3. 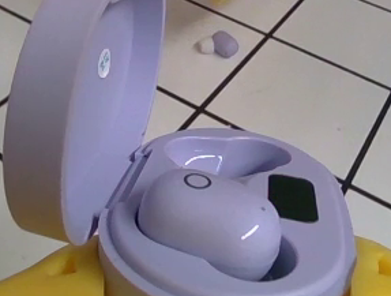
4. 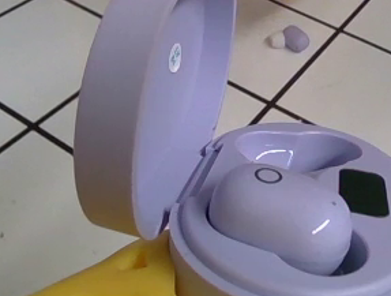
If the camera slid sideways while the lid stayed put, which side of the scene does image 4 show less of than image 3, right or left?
right
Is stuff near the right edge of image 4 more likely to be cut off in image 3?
no
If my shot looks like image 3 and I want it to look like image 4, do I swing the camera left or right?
left
